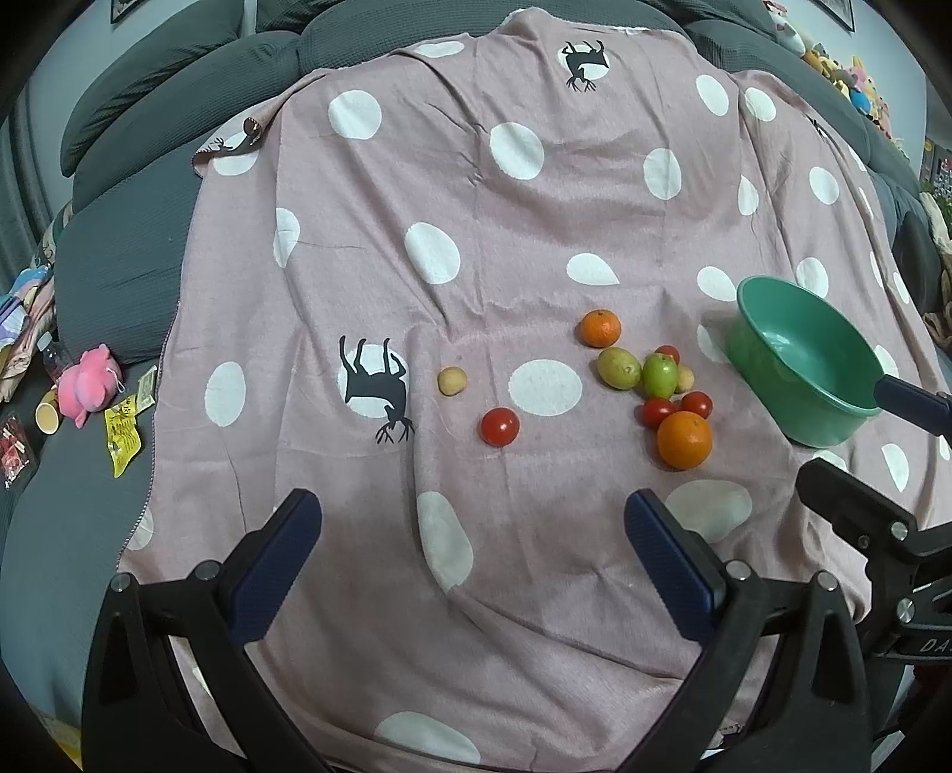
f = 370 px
What depth does the camera see the tomato at (500,425) at? (Unit: inches) Just the number.
11.0

Depth estimate for the small yellow fruit at (451,379), please. (Unit: inches) Just the number.
12.7

check: width of the tomato at (500,425) < 0.6 in? (yes/no)
No

Please give distance of the tomato at (500,425) from the small yellow fruit at (451,379). (Unit: inches) Just the number.
2.8

